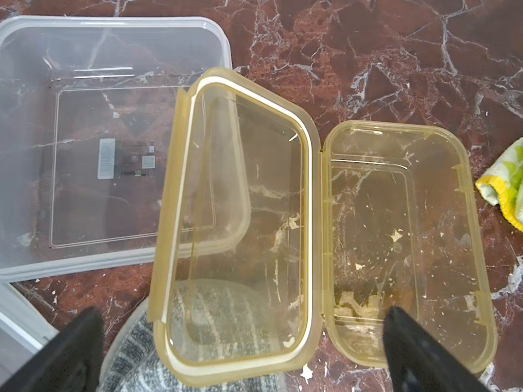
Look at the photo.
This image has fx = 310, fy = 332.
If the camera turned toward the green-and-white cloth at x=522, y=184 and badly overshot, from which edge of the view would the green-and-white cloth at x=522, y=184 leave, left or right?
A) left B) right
A)

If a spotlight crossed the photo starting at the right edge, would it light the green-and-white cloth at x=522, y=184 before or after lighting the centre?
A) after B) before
B)

